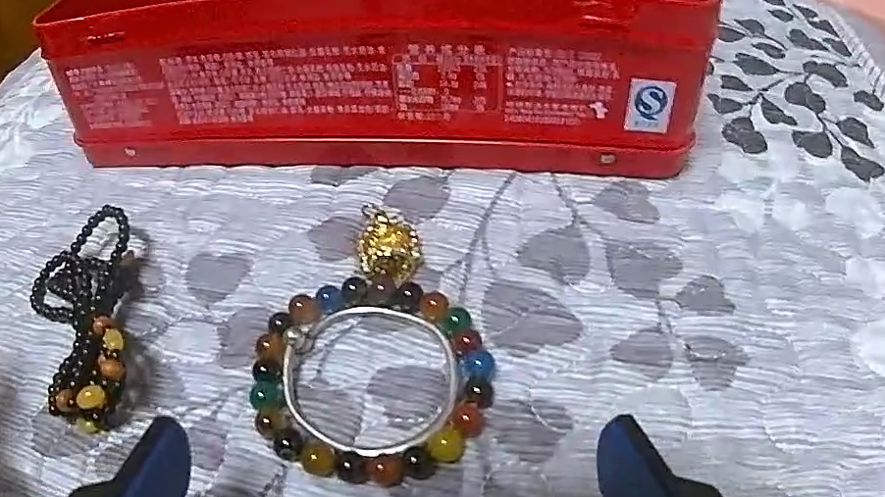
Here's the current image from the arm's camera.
[request] For the gold charm to reach the red box at (432, 14), which vertical direction in the image does it need to move?
[reply] up
[request] Looking at this image, is the gold charm too wide for a gripper whose fingers open to 3 cm? Write 1 for yes and 0 for no.
[reply] 0
